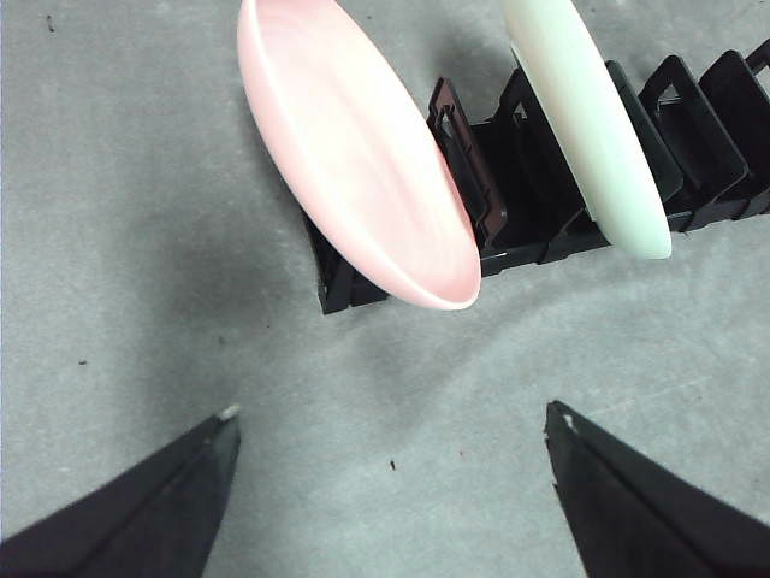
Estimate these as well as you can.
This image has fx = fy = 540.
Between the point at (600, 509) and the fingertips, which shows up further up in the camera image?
the fingertips
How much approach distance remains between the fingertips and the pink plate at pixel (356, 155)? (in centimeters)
20.5 centimeters
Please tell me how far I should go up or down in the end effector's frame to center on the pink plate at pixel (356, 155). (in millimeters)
up 34 millimeters
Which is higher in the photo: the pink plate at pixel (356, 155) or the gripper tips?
the pink plate at pixel (356, 155)
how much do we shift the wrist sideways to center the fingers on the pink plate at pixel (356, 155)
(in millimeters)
left 22 millimeters
